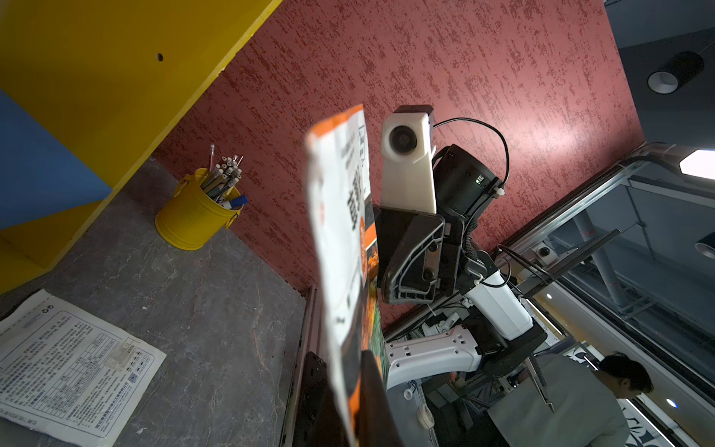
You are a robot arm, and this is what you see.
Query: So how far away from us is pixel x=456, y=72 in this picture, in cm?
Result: 57.0 centimetres
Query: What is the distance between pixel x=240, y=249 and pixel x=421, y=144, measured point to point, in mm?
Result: 519 millimetres
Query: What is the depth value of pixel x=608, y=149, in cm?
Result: 65.8 centimetres
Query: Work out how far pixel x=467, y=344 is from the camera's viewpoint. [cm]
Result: 44.0 centimetres
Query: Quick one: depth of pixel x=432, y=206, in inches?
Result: 8.3 inches
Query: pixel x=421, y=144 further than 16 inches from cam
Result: no
